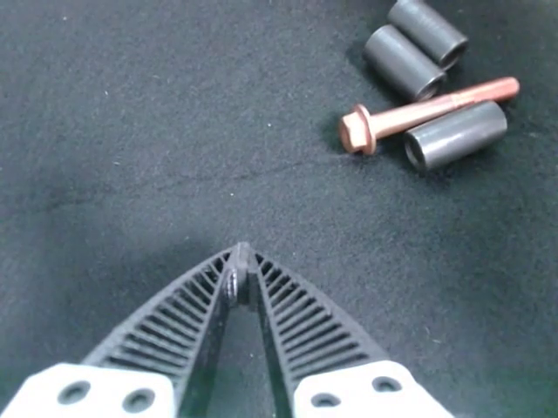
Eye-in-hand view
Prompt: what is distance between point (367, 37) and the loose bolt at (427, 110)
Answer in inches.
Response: 2.0 inches

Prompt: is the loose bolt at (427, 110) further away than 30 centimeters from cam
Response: No

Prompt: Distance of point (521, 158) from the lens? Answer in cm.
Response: 15.4 centimeters

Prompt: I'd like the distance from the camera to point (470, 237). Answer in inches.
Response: 5.8 inches

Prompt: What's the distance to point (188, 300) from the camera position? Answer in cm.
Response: 10.0 centimeters

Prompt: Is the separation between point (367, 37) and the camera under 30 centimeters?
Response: Yes

